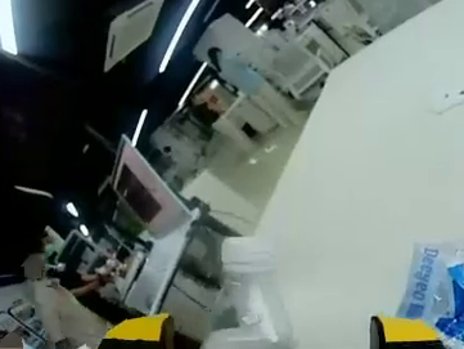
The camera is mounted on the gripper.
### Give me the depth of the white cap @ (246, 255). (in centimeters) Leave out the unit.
14.3

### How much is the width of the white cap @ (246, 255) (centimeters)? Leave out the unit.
2.0

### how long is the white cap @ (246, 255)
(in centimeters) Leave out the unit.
2.9

